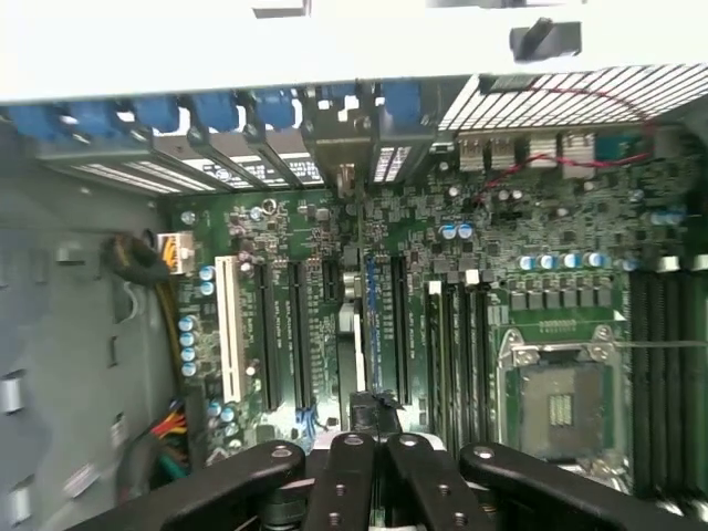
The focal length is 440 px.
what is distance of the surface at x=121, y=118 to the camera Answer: Approx. 6.0 inches.
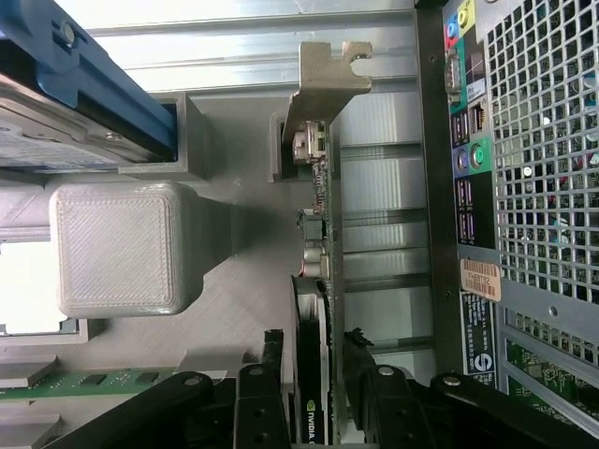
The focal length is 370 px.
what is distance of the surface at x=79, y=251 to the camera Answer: Approx. 2.9 inches.
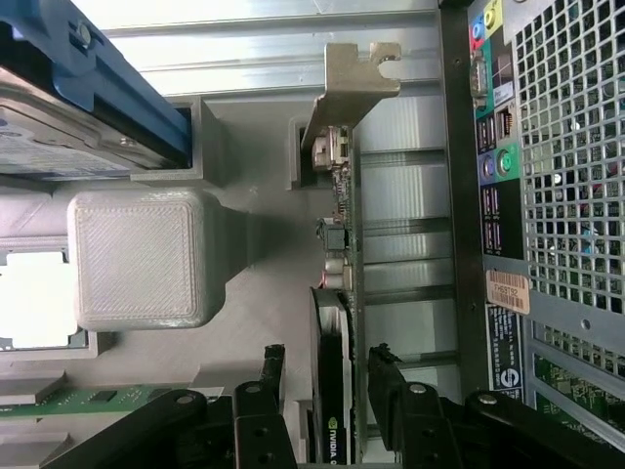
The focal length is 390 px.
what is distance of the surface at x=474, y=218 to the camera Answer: Approx. 8.1 inches.
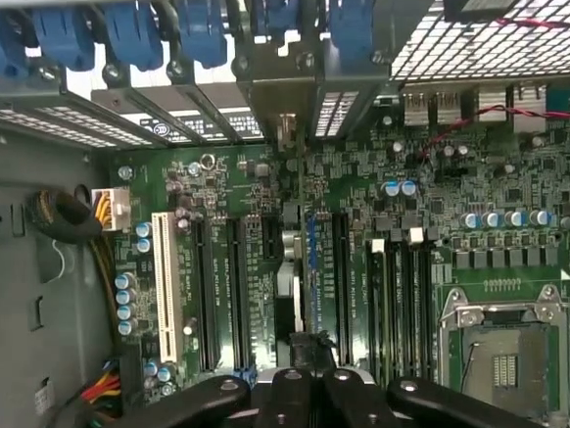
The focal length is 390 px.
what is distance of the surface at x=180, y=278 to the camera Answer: Approx. 9.1 inches.
